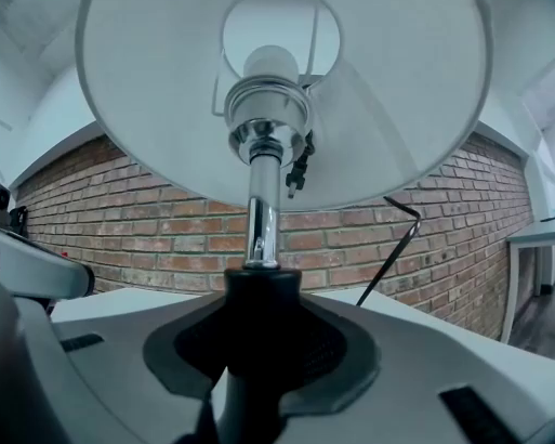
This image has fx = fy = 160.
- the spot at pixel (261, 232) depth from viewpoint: 3.3 in
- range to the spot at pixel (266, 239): 3.3 in
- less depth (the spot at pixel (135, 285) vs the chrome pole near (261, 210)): The chrome pole near (261, 210)
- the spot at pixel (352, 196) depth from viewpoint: 5.9 in
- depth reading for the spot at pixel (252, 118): 3.2 in
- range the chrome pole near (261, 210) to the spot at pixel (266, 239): 0.6 in
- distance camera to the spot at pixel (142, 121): 3.8 in
